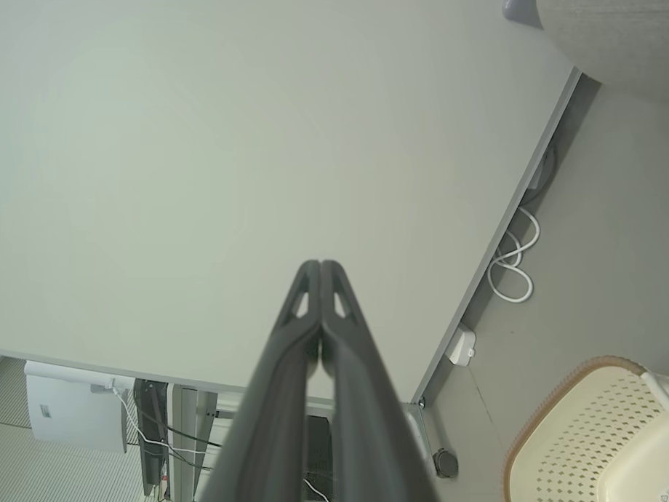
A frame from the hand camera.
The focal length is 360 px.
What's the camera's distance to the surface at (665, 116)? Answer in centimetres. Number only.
50.9
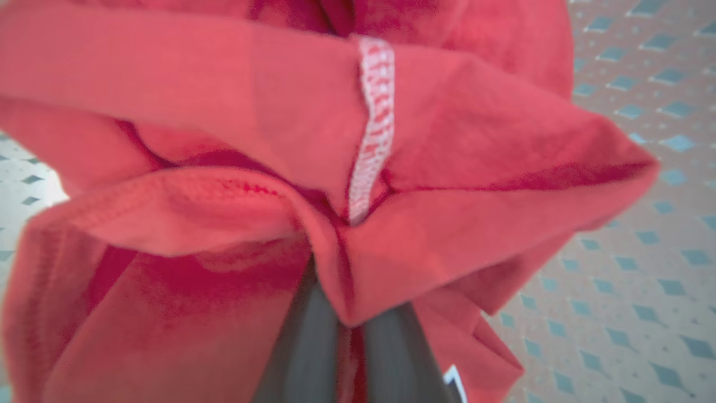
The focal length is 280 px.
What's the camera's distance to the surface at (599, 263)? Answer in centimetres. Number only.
20.1
